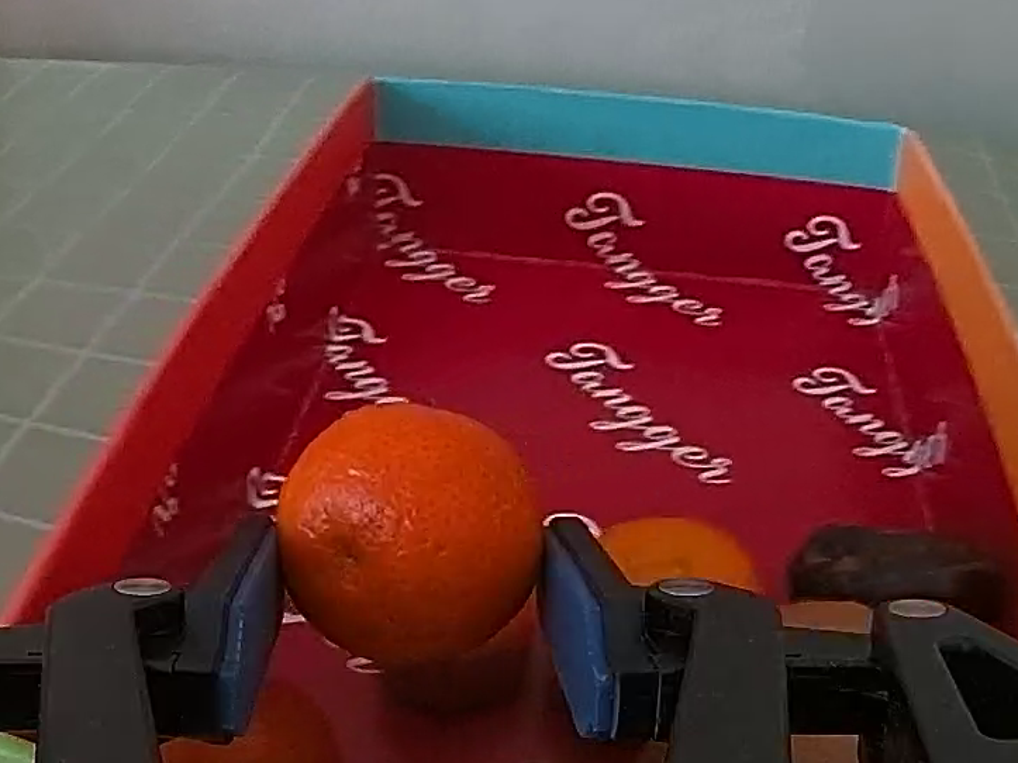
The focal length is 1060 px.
If the dark wrinkled fruit @ (863, 563) were pushed toward the right edge of the photo, would it get horizontally farther from the orange fruit @ (410, 513)? -> yes
Scanning the image like a line of Arabic text, which would you come to first, the dark wrinkled fruit @ (863, 563) or the orange fruit @ (410, 513)? -> the dark wrinkled fruit
